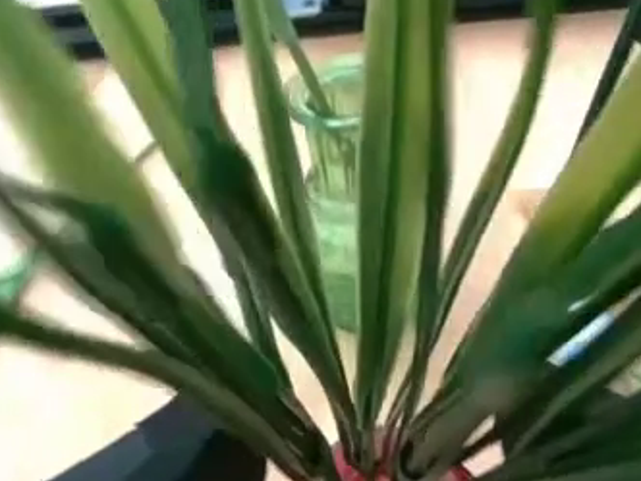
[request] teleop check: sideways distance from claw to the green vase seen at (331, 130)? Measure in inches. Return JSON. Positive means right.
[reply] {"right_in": -0.3}
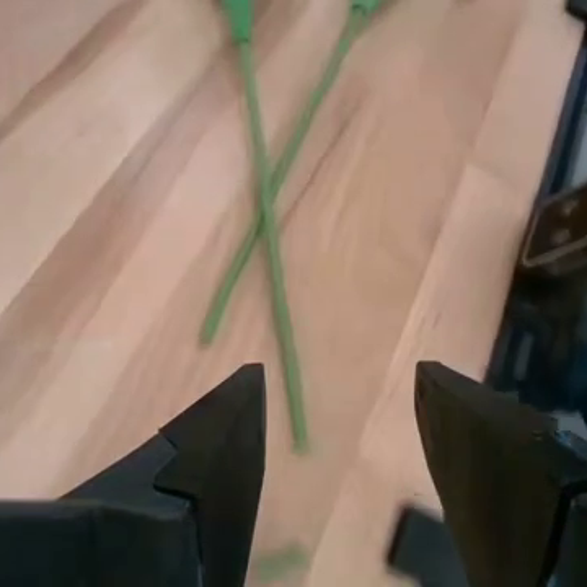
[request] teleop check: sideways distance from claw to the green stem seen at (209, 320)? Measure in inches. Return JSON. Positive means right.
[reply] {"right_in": -1.7}
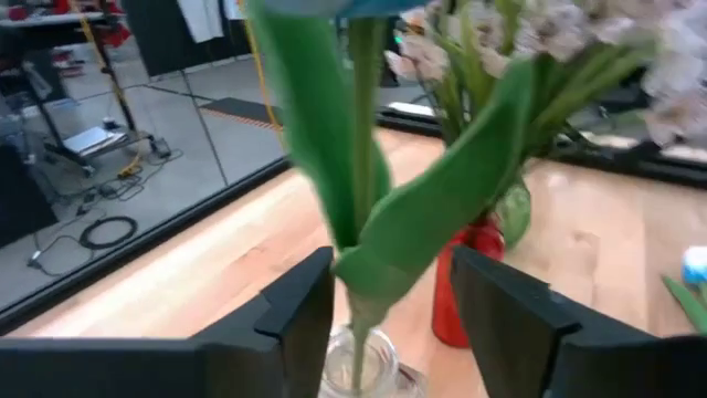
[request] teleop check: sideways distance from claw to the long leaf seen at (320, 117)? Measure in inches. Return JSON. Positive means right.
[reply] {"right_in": -0.8}
